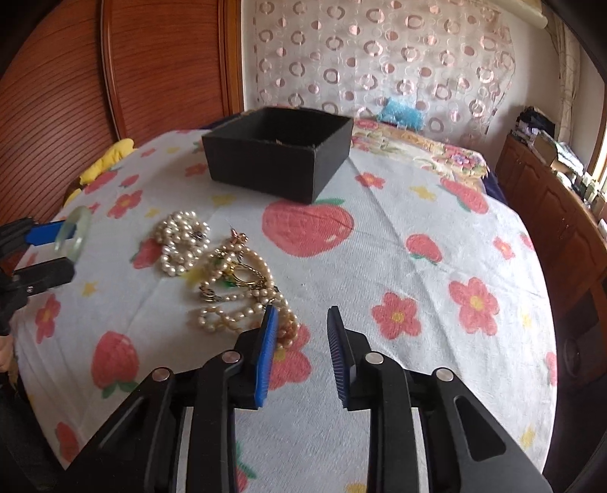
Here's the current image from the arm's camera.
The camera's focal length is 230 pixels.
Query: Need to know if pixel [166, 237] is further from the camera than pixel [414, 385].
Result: yep
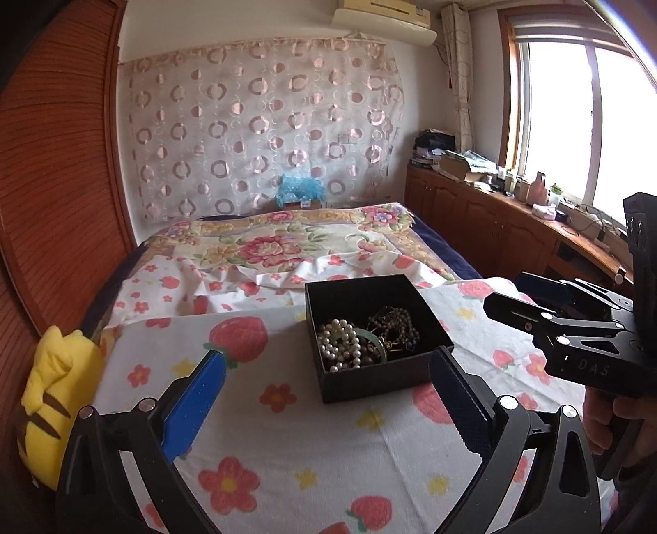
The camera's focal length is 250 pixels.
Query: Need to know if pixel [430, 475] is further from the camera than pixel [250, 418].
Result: nope
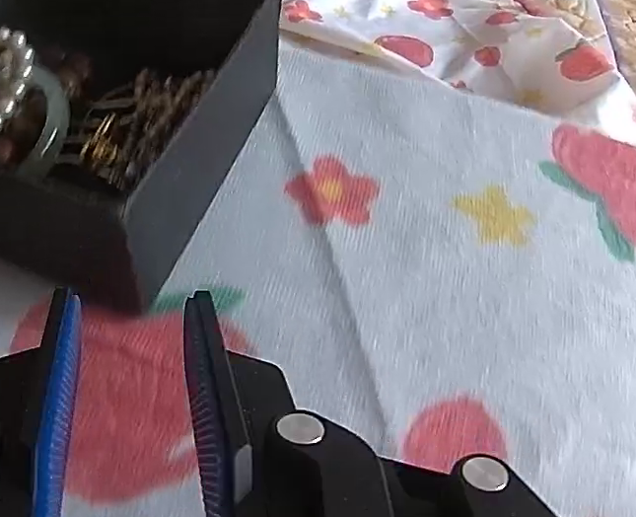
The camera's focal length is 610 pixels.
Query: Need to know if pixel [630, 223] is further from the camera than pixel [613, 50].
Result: nope
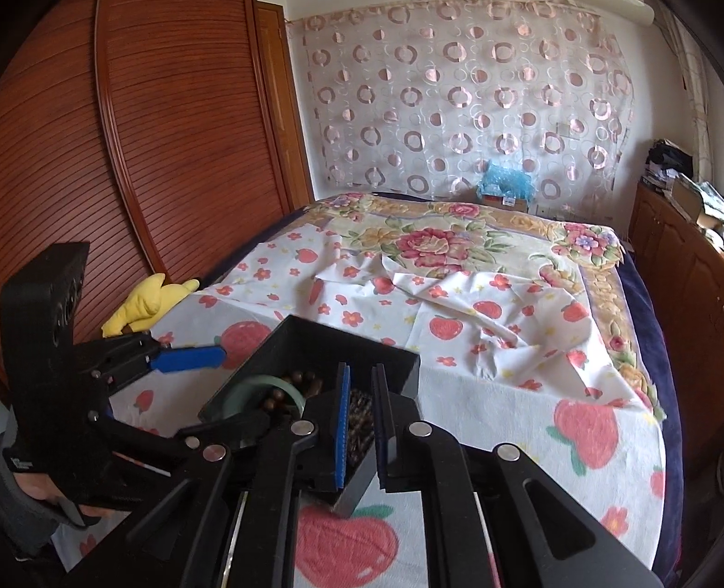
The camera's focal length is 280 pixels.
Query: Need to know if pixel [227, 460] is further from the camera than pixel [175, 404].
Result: nope
